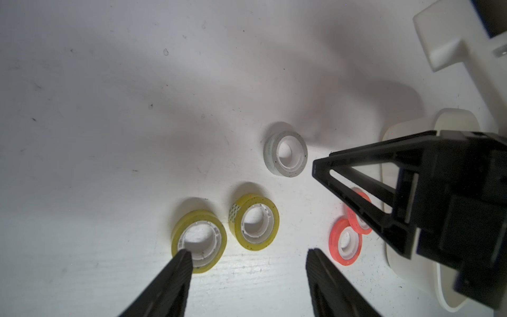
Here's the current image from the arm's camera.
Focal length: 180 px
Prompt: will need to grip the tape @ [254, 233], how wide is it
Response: Approx. 4.7 centimeters.

